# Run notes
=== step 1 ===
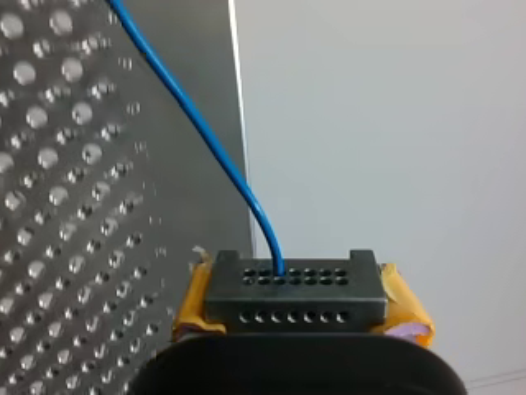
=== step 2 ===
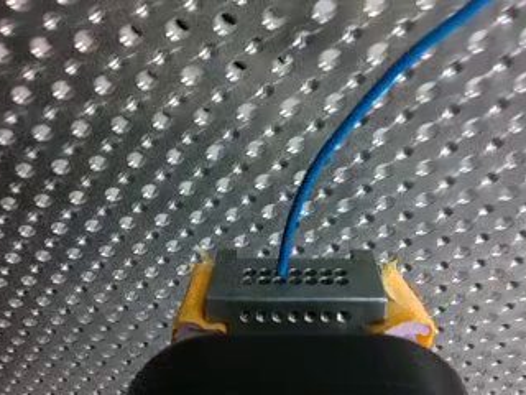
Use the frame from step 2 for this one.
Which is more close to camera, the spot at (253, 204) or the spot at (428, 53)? the spot at (428, 53)
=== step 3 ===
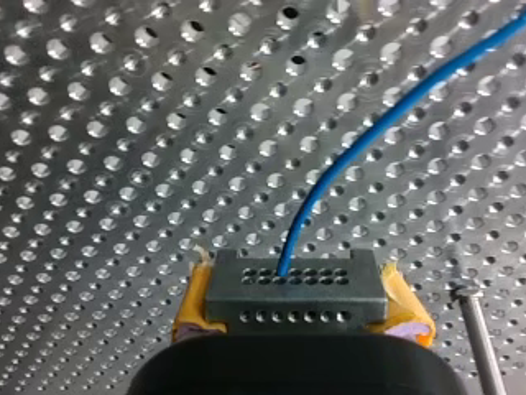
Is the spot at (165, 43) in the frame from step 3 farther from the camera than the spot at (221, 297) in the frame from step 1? yes
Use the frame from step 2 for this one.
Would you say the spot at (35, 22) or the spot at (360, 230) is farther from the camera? the spot at (360, 230)
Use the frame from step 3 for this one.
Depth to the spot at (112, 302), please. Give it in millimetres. approximately 331 millimeters
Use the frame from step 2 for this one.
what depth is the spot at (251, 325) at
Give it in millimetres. approximately 110 millimeters
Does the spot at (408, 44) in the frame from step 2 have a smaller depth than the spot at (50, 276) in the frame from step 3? yes
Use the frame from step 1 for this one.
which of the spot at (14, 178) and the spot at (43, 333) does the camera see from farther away the spot at (43, 333)
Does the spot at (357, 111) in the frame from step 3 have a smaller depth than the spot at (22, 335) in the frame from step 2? yes
